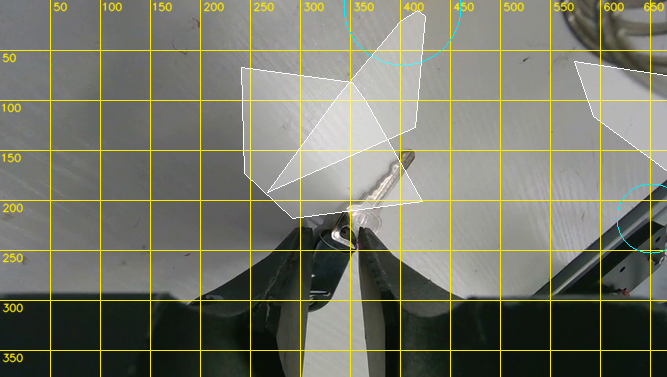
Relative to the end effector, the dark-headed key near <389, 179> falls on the right.
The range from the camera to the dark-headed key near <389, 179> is fifteen centimetres.
